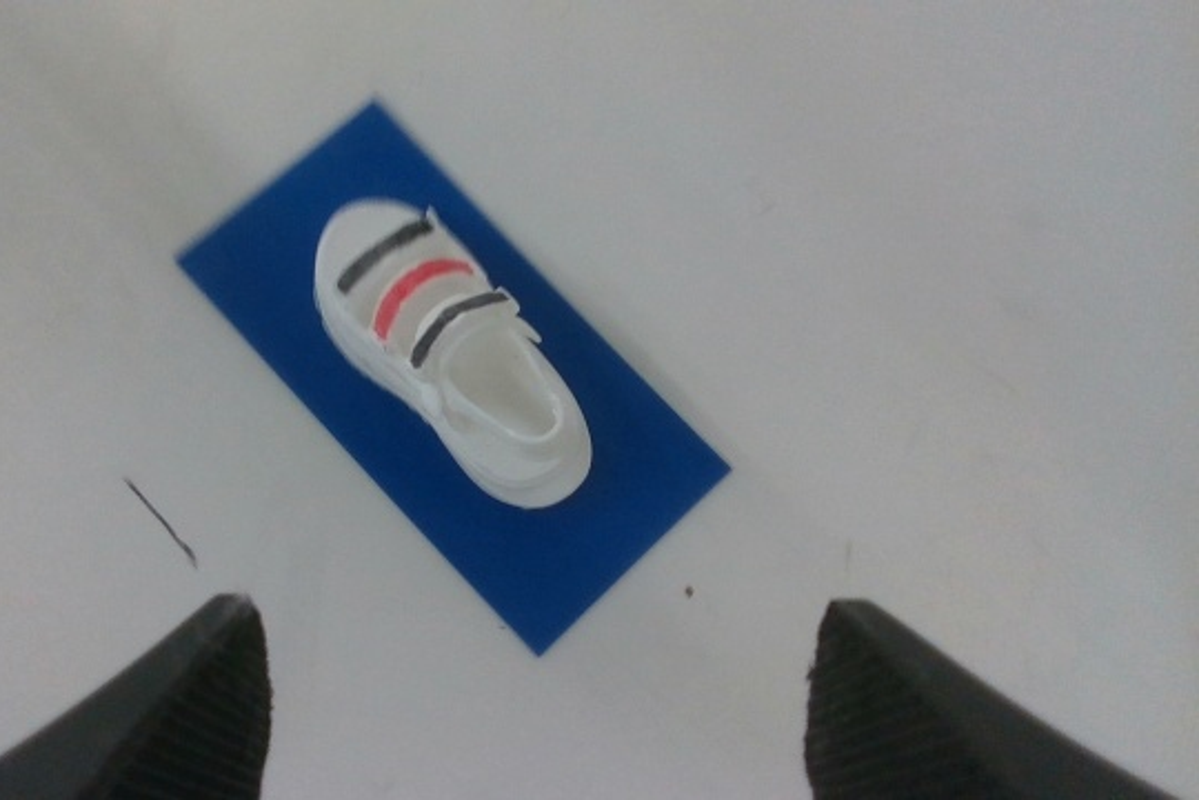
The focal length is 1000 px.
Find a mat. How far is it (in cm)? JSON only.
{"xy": [645, 501], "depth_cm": 37.0}
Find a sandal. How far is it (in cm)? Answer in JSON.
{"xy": [456, 358], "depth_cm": 33.2}
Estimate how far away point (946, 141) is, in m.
0.409
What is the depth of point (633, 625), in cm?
36.2
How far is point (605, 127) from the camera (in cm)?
39.5
